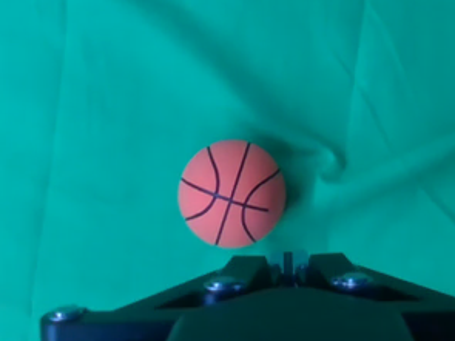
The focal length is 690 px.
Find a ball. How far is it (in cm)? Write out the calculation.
Position in the image: (232, 185)
Endpoints: (179, 194), (284, 194)
Size in the image = 284 - 179 = 105 px
Physical size ~ 5.6 cm
Distance = focal length * physical size / size in the image = 690 * 5.6 / 105 = 36.8 cm
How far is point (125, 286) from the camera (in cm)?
41.6
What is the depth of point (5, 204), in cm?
41.7
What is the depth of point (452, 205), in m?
0.42
